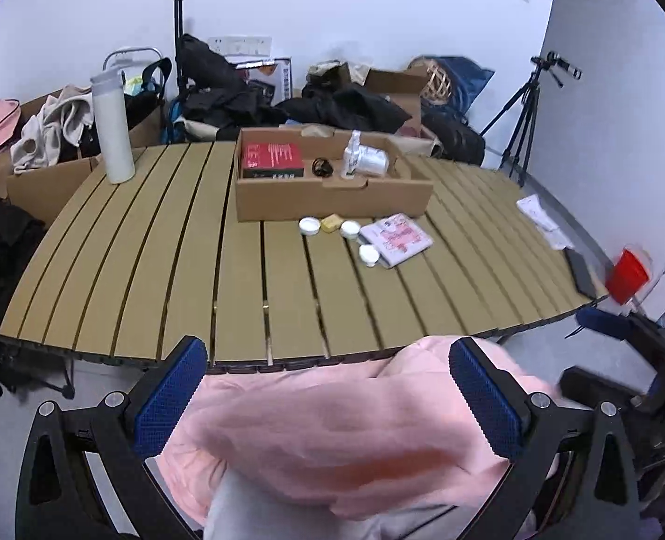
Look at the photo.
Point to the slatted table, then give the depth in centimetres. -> [188, 256], 34.0cm
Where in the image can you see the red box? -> [272, 160]
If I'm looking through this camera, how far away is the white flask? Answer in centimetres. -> 35.1cm
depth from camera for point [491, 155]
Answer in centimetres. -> 118.6cm
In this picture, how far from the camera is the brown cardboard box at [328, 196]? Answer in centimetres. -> 40.6cm
